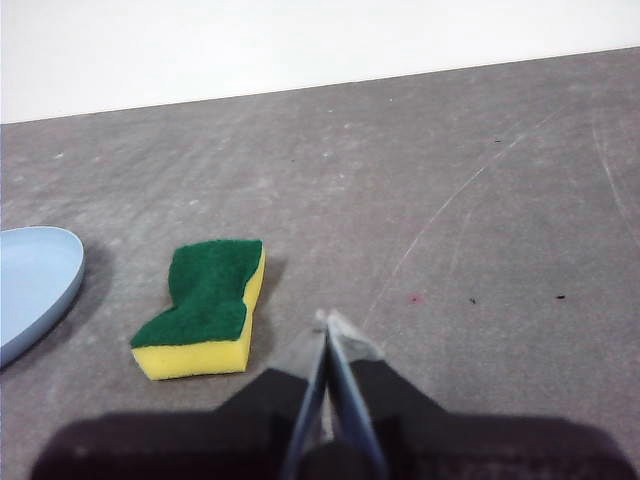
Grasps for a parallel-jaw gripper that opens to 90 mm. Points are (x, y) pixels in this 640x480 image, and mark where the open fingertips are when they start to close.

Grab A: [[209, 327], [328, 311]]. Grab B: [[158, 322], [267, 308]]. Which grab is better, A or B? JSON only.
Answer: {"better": "B", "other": "finger_hits_object"}

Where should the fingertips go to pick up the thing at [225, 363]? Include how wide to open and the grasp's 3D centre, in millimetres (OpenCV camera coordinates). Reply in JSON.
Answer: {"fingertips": [[161, 307], [270, 296]], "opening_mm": 80, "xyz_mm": [-80, 45, 321]}

